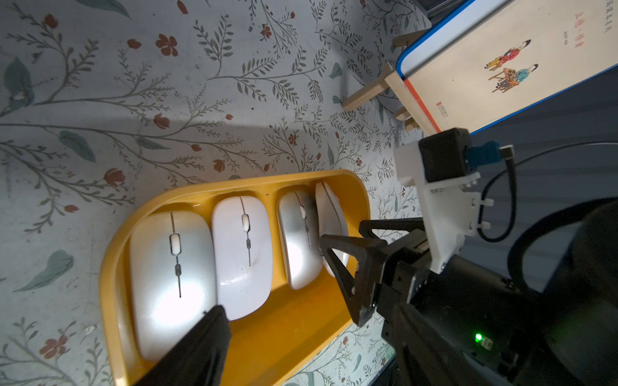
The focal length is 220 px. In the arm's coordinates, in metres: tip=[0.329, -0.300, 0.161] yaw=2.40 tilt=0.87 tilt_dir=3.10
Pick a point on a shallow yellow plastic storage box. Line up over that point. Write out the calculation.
Shallow yellow plastic storage box: at (280, 335)
Spot straight below the gripper: (215, 262)
Gap right in the picture: about 0.067 m
Gap up in the picture: about -0.082 m
Picture right, in the arm's axes = (cos(yaw), sin(yaw)) = (cos(2.40), sin(2.40)) = (-0.737, 0.675)
Picture up, in the arm's axes = (-sin(yaw), cos(yaw)) = (-0.675, -0.737)
Move = gap right * picture right + gap up * picture up = 0.067 * (-0.737, 0.675) + (-0.082) * (-0.675, -0.737) = (0.006, 0.106) m
New position = tip + move = (0.329, -0.300) + (0.006, 0.106) = (0.335, -0.194) m
Distance to move = sqrt(0.006^2 + 0.106^2) = 0.106 m
Already lined up (within 0.02 m)? 0.106 >= 0.02, so no
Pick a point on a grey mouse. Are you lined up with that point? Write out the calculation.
Grey mouse: at (297, 209)
Spot straight below the gripper: (215, 262)
Gap right in the picture: about 0.090 m
Gap up in the picture: about 0.039 m
Picture right, in the arm's axes = (cos(yaw), sin(yaw)) = (cos(2.40), sin(2.40)) = (-0.737, 0.675)
Picture up, in the arm's axes = (-sin(yaw), cos(yaw)) = (-0.675, -0.737)
Move = gap right * picture right + gap up * picture up = 0.090 * (-0.737, 0.675) + 0.039 * (-0.675, -0.737) = (-0.093, 0.032) m
New position = tip + move = (0.329, -0.300) + (-0.093, 0.032) = (0.236, -0.268) m
Distance to move = sqrt((-0.093)^2 + 0.032^2) = 0.098 m
Lined up (within 0.02 m)? 0.098 >= 0.02, so no
